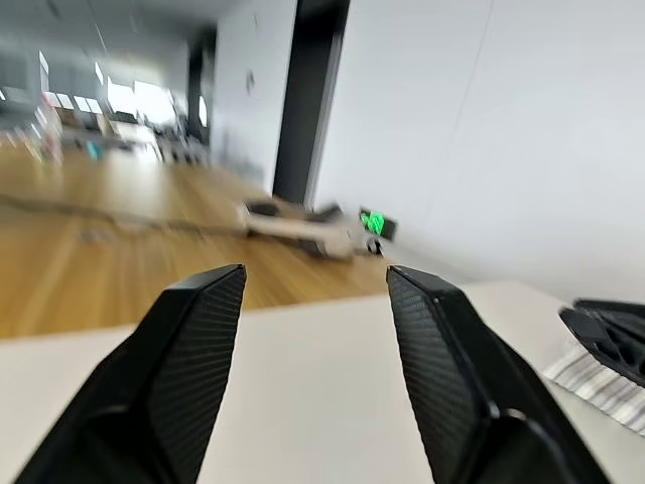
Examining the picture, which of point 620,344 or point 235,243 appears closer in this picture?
point 620,344

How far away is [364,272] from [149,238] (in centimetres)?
42.7

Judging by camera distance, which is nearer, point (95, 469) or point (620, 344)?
point (95, 469)

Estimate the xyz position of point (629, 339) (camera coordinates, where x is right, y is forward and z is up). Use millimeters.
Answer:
(176, 175, -47)

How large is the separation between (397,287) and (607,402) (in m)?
0.45

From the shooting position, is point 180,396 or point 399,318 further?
point 399,318

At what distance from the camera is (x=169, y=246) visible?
1.853 feet

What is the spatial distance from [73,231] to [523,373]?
2.267ft

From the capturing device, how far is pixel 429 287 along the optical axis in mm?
73

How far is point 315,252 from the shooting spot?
66.9cm

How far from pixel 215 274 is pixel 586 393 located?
1.593 ft

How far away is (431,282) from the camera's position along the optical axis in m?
0.08

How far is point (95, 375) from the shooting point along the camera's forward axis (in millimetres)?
54

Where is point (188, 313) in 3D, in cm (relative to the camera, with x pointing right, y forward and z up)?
(-3.0, 6.5, -1.2)

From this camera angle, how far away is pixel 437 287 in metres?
0.07

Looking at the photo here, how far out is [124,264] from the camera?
46.8 centimetres

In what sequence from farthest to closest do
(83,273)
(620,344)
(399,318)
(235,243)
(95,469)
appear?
(235,243) > (83,273) > (620,344) > (399,318) > (95,469)

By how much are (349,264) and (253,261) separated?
0.695 feet

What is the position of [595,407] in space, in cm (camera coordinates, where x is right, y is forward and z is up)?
(31.7, 35.7, -17.6)

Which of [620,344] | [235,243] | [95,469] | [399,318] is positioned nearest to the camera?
[95,469]

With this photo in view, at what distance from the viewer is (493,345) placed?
59mm

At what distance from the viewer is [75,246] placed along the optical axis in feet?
1.61

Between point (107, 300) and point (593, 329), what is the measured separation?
0.47 metres
